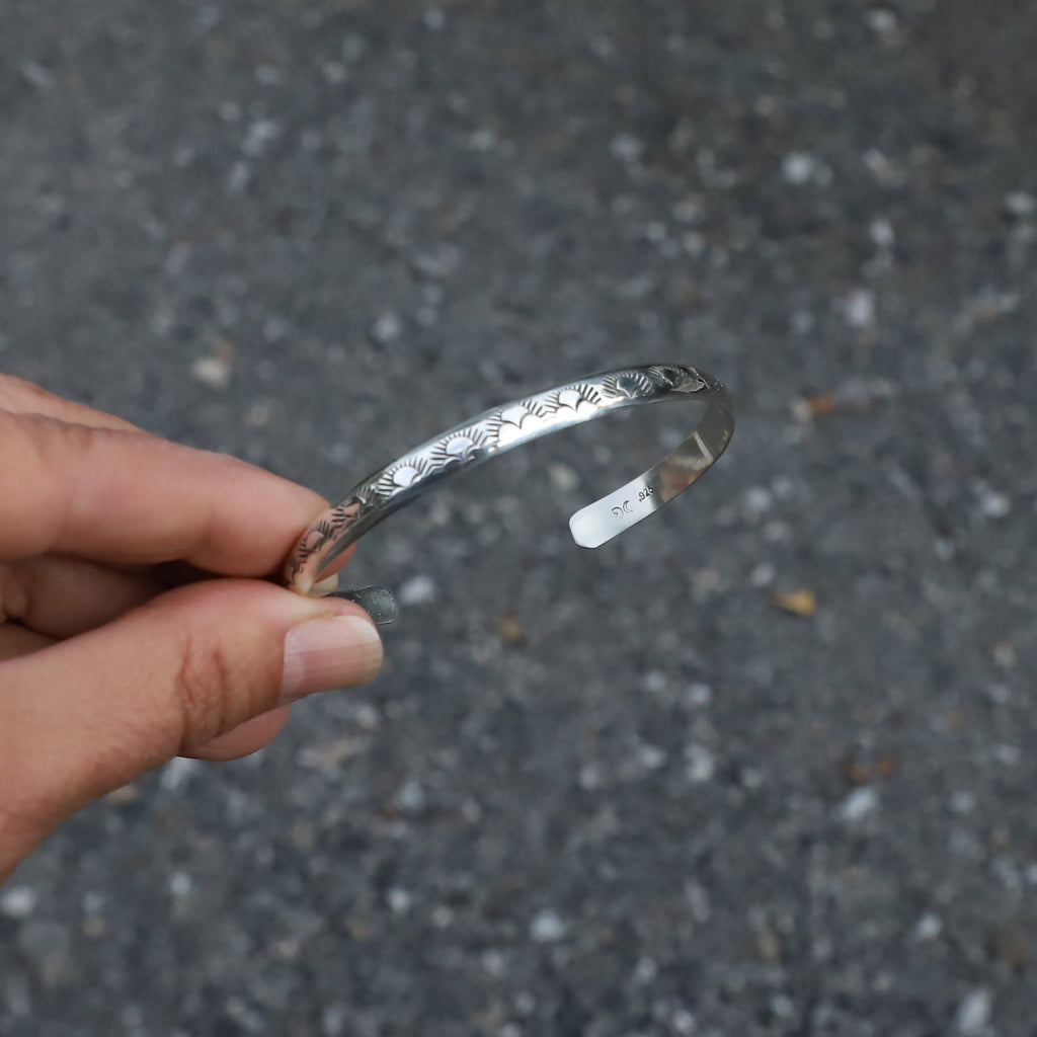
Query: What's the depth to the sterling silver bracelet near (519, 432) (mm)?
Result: 223 mm
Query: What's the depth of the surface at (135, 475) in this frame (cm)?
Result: 23.7 cm
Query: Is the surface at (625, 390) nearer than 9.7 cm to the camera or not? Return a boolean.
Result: false
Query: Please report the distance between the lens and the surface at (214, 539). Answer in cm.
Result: 25.1 cm
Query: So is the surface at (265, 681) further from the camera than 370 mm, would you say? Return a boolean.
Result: false
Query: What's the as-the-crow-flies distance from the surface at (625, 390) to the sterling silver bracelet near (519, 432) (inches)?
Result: 0.7 in
